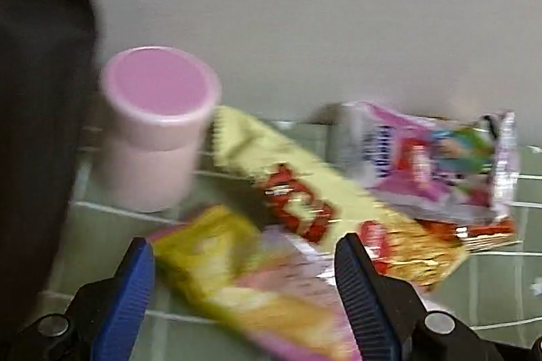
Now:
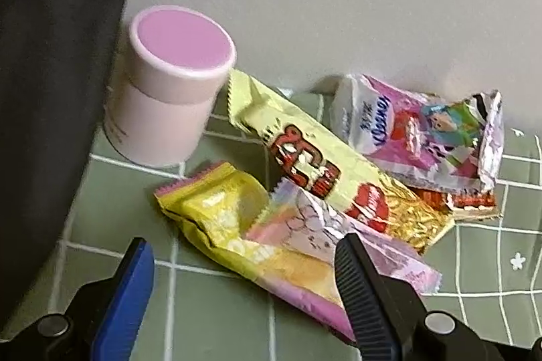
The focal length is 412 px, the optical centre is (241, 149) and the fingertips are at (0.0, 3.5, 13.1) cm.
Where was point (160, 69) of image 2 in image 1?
[139, 114]
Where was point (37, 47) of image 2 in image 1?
[10, 96]
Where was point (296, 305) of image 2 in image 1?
[291, 357]
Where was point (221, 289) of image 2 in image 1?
[211, 340]
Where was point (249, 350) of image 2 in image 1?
out of view
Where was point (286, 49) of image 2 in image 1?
[276, 81]
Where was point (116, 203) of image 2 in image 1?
[101, 252]
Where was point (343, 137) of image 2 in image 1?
[344, 171]
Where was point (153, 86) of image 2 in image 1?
[133, 132]
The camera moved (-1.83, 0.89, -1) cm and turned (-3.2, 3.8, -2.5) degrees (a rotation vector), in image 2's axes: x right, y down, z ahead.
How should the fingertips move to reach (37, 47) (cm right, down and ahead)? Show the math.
Same point in image 1: (10, 96)
Lens distortion: too large to triangulate
Depth by eye ≈ 13.6 cm
Right of the camera ≈ -7.6 cm
Down from the camera ≈ -3.8 cm
Offset = (right, down, depth) - fingertips = (-7.6, -3.8, 13.6) - (0.0, 3.5, 13.1) = (-7.6, -7.3, 0.5) cm
Between the fingers? no
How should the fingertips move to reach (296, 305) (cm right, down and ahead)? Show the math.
Same point in image 1: (291, 357)
Lens distortion: large, but it has little effect on this depth
Without the rotation = (291, 357) rotated by (3.2, -3.8, 2.5) degrees = (254, 329)
Disparity in x = 254 - 296 = -42 px
Pixels from centre = 254 - 241 = 13 px
Depth = (focal length · move right - pixels from centre · move ahead) / disparity = (412 · (-1.83) - 13 · (-1)) / (-42) = (-753.96 - (-13)) / (-42) = -740.96 / (-42) = 17.6 cm
Right of the camera ≈ 2.5 cm
Down from the camera ≈ 7.1 cm
Offset = (right, down, depth) - fingertips = (2.5, 7.1, 17.6) - (0.0, 3.5, 13.1) = (2.5, 3.6, 4.5) cm
Between the fingers? no
